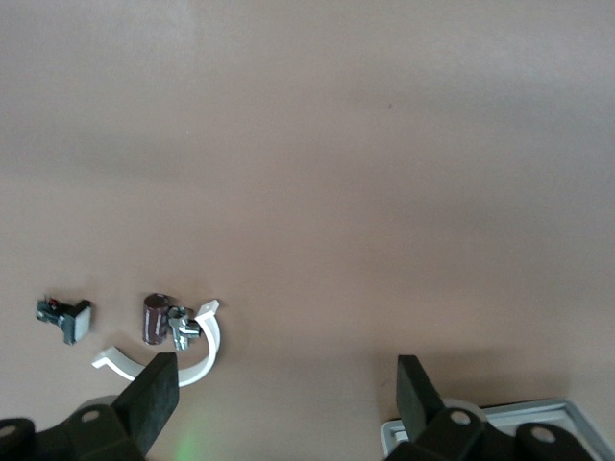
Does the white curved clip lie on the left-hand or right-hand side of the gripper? Left, I think.
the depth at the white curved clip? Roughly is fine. That's 498 mm.
